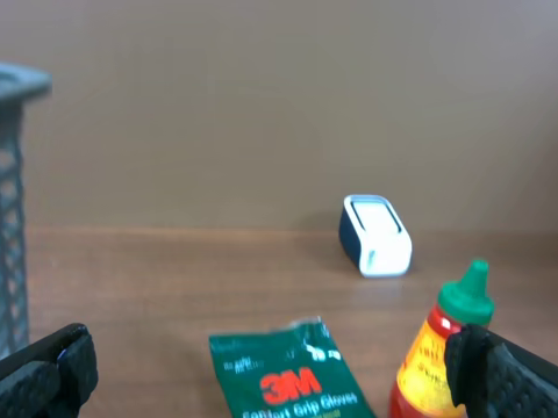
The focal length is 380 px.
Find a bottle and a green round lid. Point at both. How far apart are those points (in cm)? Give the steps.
Bottle: pixel (421, 394), depth ≈ 31.9 cm
Green round lid: pixel (465, 302), depth ≈ 28.9 cm
Gap in the image plane ≈ 8.9 cm
Depth gap = 31.9 − 28.9 = 3.0 cm
Total distance = √(gap in the image plane² + depth gap²) = √(8.9² + 3.0²) = 9.4 cm
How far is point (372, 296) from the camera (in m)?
0.542
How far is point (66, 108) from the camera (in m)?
0.552
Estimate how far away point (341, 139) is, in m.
0.655
